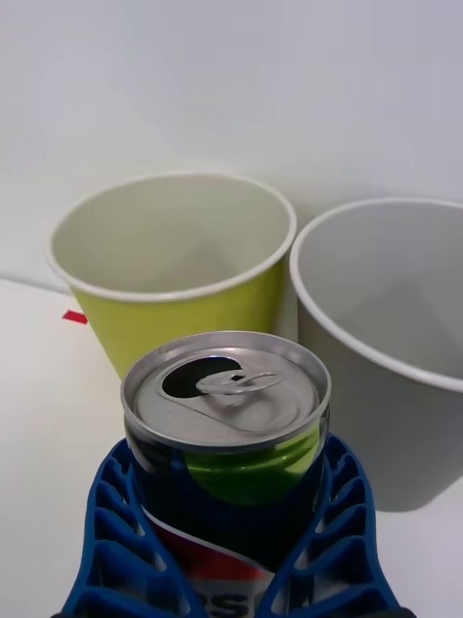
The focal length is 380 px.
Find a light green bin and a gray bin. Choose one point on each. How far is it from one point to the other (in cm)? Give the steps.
Light green bin: pixel (174, 261), depth ≈ 44.2 cm
Gray bin: pixel (392, 318), depth ≈ 39.2 cm
Gap in the image plane ≈ 24.2 cm
Depth gap = 44.2 - 39.2 = 5.0 cm
Total distance = sqrt(gap in the image plane^2 + depth gap^2) = sqrt(24.2^2 + 5.0^2) = 24.7 cm
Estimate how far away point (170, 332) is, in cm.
27.4
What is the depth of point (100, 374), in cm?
49.1
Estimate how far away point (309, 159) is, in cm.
34.7
